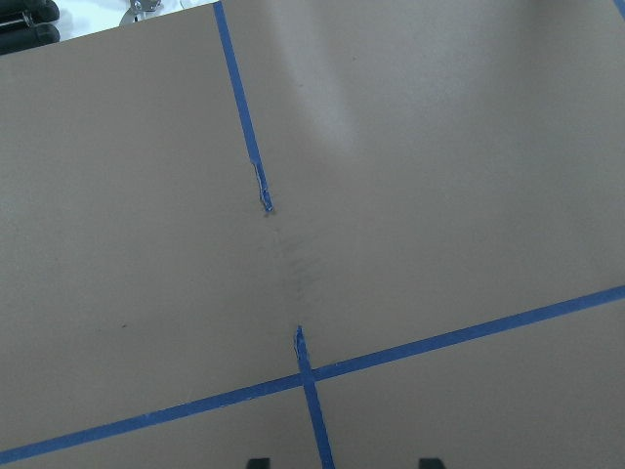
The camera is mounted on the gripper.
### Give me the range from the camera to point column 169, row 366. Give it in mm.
384

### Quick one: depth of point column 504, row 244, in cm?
39.5

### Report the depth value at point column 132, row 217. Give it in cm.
42.7

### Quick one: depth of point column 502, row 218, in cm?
40.2

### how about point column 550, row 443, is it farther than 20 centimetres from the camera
Yes

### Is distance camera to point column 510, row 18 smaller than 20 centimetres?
No

